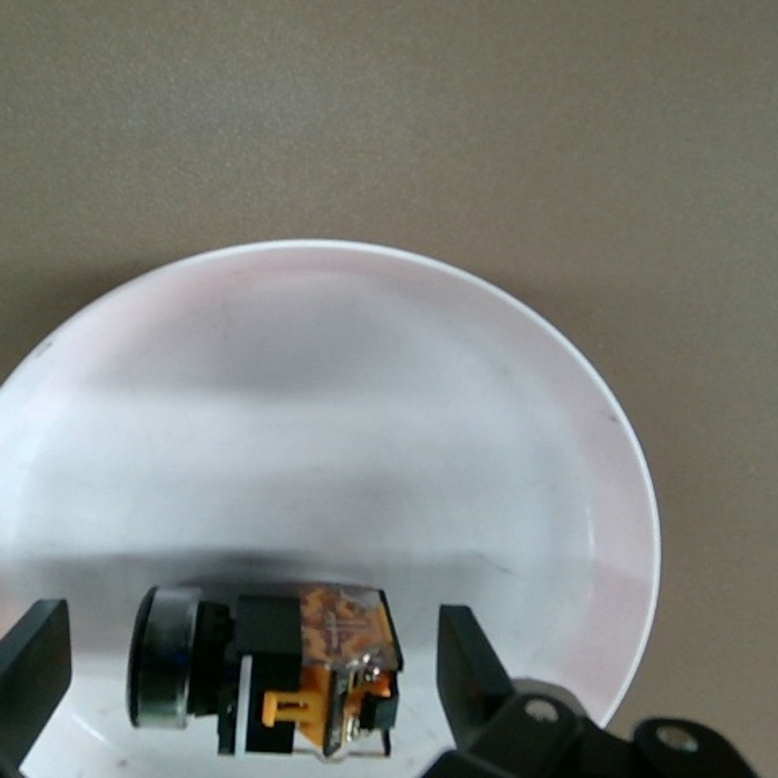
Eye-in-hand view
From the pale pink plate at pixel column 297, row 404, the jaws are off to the left as seen in the photo.
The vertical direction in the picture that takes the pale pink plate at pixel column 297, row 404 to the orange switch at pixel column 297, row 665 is down.
